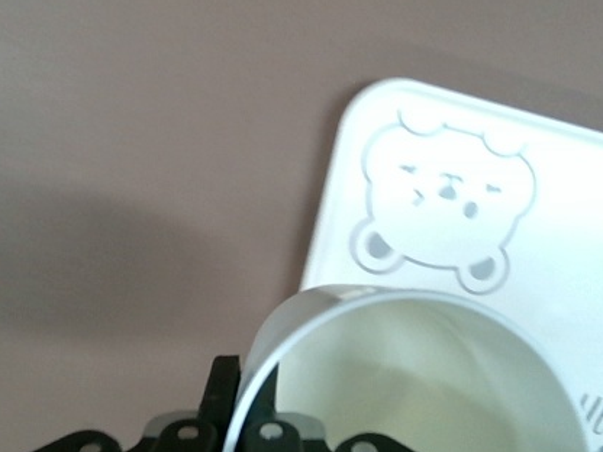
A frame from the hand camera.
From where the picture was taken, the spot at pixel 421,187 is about 12.1 inches away.
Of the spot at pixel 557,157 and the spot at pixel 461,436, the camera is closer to the spot at pixel 461,436.
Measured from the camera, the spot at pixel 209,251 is 11.6 inches away.
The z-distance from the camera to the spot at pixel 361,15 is 11.6 inches.
